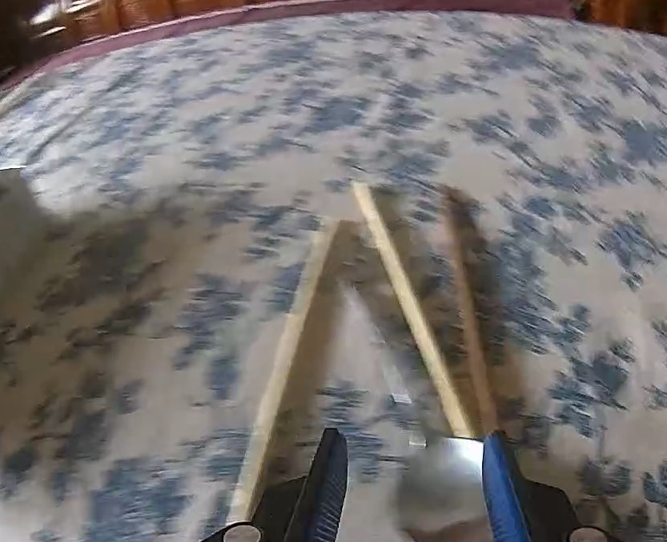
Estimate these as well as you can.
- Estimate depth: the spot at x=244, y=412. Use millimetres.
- 196 millimetres
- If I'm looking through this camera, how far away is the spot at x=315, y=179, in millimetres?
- 307 millimetres
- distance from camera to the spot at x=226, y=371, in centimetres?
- 21.3 centimetres
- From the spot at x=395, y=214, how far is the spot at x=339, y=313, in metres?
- 0.073 metres
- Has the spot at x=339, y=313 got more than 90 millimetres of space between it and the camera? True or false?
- true
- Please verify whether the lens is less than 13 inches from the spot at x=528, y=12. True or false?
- false
